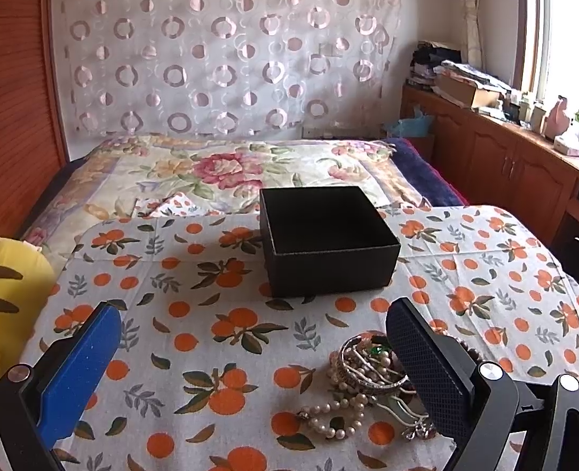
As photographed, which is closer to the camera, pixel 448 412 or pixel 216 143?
pixel 448 412

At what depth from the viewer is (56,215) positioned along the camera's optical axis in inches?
29.23

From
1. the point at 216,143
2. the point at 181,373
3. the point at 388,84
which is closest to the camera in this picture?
the point at 181,373

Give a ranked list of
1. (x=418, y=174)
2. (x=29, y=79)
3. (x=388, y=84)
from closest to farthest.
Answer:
(x=29, y=79), (x=418, y=174), (x=388, y=84)

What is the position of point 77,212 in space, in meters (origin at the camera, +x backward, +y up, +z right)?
(-0.764, 0.055, -0.579)

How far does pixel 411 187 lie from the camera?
120.8 cm

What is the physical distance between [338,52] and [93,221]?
186.5 cm

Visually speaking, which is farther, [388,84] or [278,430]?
[388,84]

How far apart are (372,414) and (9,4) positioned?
4.214ft

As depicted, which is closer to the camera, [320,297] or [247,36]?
[320,297]

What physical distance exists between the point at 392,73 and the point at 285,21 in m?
0.853

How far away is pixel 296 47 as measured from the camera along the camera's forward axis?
6.148 feet

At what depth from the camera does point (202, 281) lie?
0.335 metres

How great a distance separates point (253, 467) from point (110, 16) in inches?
89.72

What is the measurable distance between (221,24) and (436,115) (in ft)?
4.841

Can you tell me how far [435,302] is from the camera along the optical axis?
0.327 metres

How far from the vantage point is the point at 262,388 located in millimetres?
241

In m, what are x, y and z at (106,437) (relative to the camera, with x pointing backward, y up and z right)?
(-0.182, -0.155, -0.130)

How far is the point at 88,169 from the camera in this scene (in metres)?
1.042

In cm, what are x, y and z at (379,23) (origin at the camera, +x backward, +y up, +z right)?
(-183.6, 141.0, 65.6)

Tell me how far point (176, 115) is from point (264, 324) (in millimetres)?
2027

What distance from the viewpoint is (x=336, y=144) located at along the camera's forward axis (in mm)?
1457

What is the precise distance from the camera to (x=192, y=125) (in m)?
2.038
